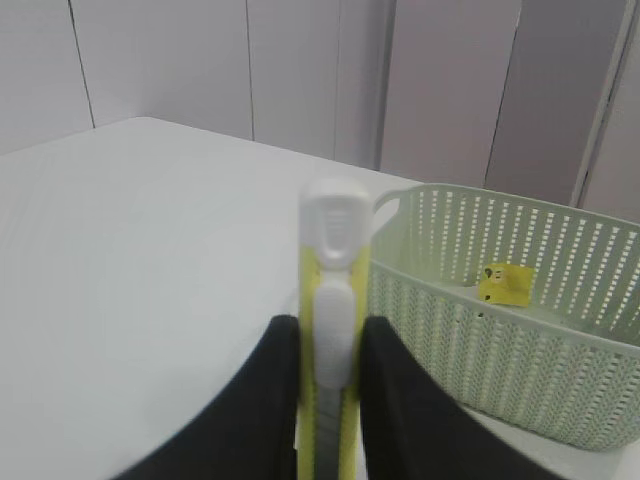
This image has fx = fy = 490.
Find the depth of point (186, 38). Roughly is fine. 95 cm.
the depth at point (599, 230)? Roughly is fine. 37 cm.
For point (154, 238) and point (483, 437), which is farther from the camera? Point (154, 238).
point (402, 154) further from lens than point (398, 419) Yes.
